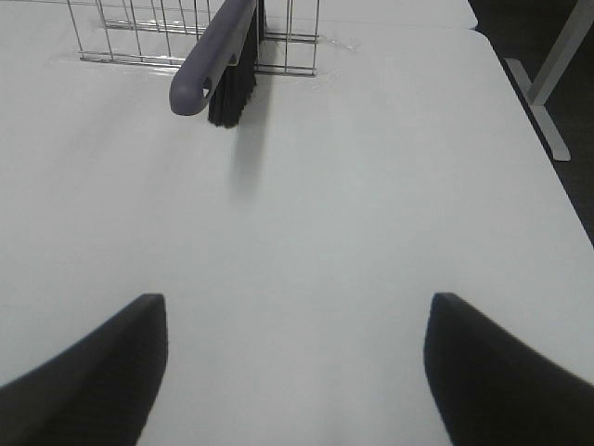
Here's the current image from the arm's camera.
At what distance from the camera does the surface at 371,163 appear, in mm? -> Approximately 505 mm.
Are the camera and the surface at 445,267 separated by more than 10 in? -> yes
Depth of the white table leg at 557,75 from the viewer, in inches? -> 65.4 in.
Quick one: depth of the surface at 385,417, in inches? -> That's 13.1 in.
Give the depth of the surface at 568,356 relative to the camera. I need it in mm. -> That's 375 mm.
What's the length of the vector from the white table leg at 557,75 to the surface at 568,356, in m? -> Looks like 1.578 m.
